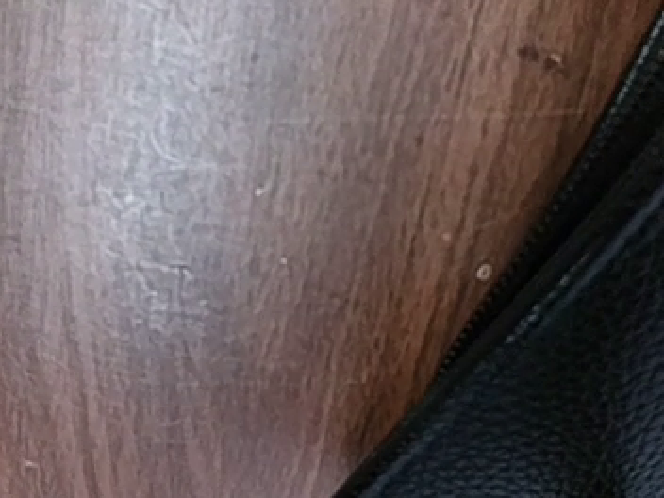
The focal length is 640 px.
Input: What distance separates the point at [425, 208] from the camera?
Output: 9.2 centimetres
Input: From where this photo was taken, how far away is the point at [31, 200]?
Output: 9.7 centimetres
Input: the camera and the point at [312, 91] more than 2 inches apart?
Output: yes
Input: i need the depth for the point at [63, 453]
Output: 11.4 centimetres
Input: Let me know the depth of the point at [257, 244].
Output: 9.6 centimetres
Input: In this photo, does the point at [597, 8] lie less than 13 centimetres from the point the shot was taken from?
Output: yes
